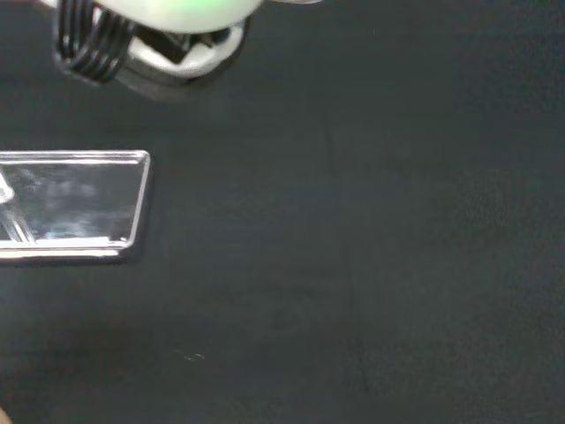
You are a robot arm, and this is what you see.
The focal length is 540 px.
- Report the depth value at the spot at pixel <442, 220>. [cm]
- Around 39.9 cm.
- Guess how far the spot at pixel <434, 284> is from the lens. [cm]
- Close to 36.2 cm.
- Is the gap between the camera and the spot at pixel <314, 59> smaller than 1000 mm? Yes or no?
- Yes.
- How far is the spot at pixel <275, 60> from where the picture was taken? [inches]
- 21.2 in, roughly.
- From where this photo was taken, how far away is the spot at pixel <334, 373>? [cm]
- Looks like 32.1 cm.
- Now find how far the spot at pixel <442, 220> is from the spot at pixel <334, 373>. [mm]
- I'd say 148 mm.
